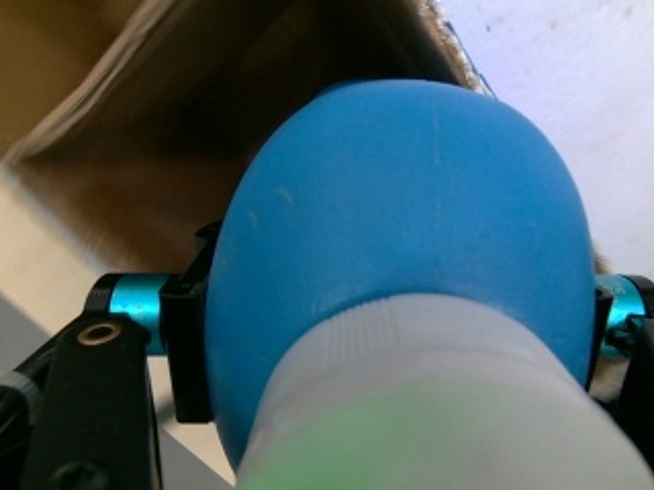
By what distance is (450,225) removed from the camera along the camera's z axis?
8.1cm

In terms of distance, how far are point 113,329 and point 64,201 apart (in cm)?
4.7

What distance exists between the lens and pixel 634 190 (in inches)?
10.57

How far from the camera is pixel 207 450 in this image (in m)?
0.35

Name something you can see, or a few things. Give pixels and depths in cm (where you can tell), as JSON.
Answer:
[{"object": "open cardboard box", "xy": [199, 113]}, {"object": "blue bottle", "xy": [403, 254], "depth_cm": 8.0}]

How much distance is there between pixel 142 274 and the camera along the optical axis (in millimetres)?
101

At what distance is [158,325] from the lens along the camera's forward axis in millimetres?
95

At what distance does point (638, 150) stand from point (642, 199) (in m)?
0.03

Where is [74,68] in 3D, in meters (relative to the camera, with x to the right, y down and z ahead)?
(-0.095, -0.066, 0.165)

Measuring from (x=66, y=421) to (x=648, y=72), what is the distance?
0.31 meters

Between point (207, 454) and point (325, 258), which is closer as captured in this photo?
point (325, 258)

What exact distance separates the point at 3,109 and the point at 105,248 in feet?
0.17

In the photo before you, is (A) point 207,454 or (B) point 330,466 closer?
(B) point 330,466

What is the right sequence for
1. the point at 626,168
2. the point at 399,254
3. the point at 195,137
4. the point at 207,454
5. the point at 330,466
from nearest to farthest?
the point at 330,466, the point at 399,254, the point at 195,137, the point at 626,168, the point at 207,454

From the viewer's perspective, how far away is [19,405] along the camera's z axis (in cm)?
7.7

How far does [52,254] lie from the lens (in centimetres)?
31.9

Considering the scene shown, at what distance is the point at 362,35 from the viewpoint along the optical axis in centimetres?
23.7

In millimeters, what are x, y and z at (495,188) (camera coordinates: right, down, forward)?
(31, -10, 83)
